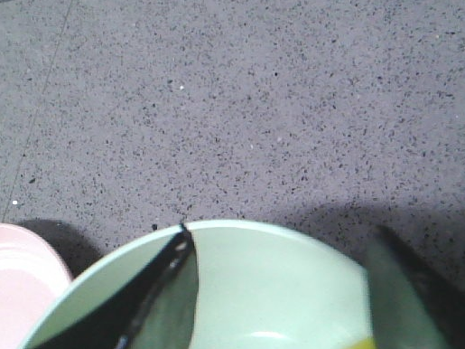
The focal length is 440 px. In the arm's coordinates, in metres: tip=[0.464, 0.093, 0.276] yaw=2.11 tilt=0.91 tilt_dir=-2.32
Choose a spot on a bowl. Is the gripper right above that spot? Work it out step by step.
Bowl: at (273, 296)
Going straight down, the gripper lands at: (344, 303)
Error right in the image ~ -0.043 m
Error up in the image ~ 0.010 m
Image right, in the arm's axes = (cos(yaw), sin(yaw)) = (cos(2.11), sin(2.11)) = (-0.513, 0.858)
Image up, in the arm's axes = (-sin(yaw), cos(yaw)) = (-0.858, -0.513)
Move = error right * image right + error up * image up = -0.043 * (-0.513, 0.858) + 0.010 * (-0.858, -0.513) = (0.013, -0.042) m
Target = tip + move = (0.464, 0.093) + (0.013, -0.042) = (0.477, 0.051) m
Length of the move = sqrt(0.013**2 + (-0.042)**2) = 0.044 m
Lined up (within 0.02 m)? 0.044 >= 0.02, so no
